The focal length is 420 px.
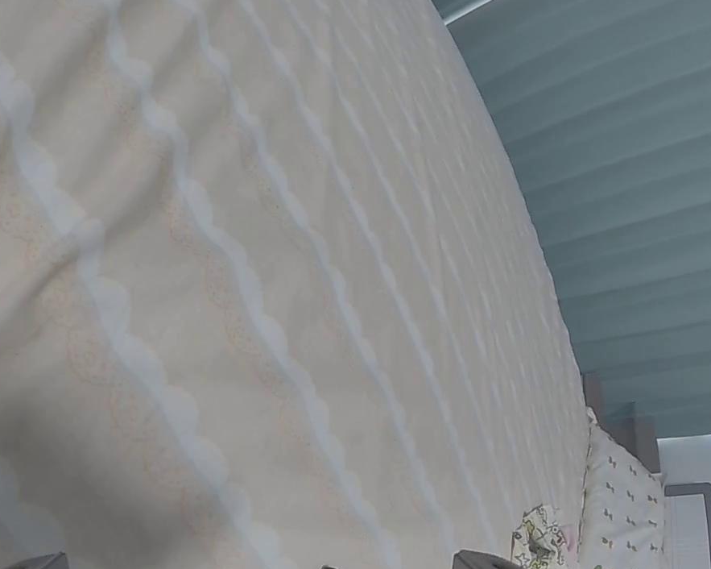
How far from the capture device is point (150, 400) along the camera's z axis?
157 millimetres

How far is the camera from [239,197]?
9.34 inches

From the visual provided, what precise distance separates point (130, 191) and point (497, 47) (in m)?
1.492

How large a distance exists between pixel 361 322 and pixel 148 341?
0.171 m

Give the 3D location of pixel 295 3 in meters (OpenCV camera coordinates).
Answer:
(-0.046, -0.279, 0.380)

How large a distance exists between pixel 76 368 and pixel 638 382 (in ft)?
6.501

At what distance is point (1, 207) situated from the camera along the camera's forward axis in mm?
124

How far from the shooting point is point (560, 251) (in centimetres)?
152.7

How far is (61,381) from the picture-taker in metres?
0.127

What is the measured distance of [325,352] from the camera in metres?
0.264

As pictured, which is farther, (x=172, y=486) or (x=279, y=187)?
(x=279, y=187)

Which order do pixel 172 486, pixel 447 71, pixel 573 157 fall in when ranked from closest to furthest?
pixel 172 486, pixel 447 71, pixel 573 157

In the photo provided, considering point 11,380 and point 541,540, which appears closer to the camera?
point 11,380

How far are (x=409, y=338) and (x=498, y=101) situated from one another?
1319 millimetres

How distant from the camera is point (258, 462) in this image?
0.196m

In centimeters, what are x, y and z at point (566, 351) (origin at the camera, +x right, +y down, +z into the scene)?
(62.9, 17.8, 120.0)

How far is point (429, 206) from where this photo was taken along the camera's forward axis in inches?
19.27

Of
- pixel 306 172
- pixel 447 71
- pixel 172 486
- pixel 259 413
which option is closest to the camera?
pixel 172 486

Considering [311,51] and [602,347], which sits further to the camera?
[602,347]

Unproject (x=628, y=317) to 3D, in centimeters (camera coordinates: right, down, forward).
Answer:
(104.9, 8.8, 151.0)

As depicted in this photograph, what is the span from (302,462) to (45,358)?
150mm

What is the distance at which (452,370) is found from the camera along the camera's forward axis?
42.8 cm

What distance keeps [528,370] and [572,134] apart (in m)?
0.992
